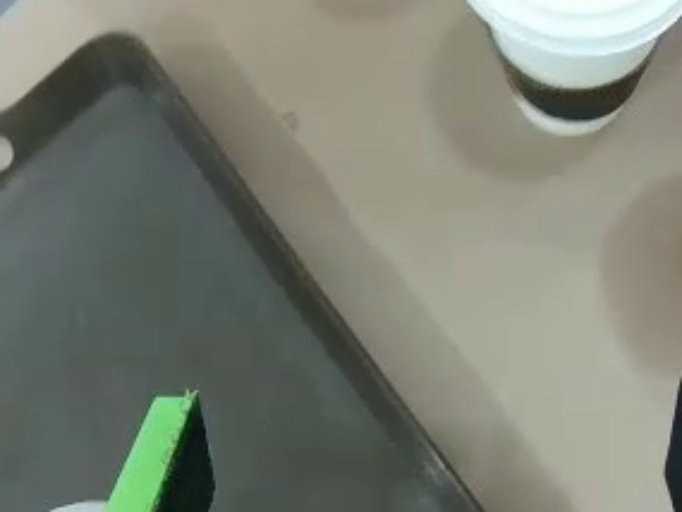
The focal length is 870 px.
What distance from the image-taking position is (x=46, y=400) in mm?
461

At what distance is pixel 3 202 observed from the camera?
48.9 centimetres

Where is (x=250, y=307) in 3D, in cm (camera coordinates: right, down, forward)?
(-4.6, 2.7, 44.5)

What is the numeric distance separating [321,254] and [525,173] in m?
0.110

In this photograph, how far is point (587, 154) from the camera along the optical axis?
1.373 feet

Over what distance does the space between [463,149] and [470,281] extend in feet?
0.217

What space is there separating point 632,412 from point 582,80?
6.67 inches

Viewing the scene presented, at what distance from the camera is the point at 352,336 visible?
410mm

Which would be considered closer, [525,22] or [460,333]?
[525,22]

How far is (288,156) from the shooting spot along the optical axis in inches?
17.84

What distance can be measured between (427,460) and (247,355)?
0.106 metres

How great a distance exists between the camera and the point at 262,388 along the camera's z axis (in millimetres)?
437

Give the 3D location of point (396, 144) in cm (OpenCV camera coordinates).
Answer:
(2.9, -5.6, 44.2)

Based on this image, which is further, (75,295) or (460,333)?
(75,295)

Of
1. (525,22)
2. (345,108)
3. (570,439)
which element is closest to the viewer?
(525,22)

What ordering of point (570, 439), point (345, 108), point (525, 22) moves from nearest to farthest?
1. point (525, 22)
2. point (570, 439)
3. point (345, 108)

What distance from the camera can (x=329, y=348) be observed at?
43.4 centimetres

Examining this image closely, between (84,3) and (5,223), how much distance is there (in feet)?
0.471

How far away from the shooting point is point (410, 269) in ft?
1.415

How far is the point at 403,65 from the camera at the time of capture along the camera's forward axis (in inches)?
17.55

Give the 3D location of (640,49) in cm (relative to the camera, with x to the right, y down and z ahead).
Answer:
(11.0, -7.2, 29.6)

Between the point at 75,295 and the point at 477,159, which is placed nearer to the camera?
the point at 477,159

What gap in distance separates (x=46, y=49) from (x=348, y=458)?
0.301m
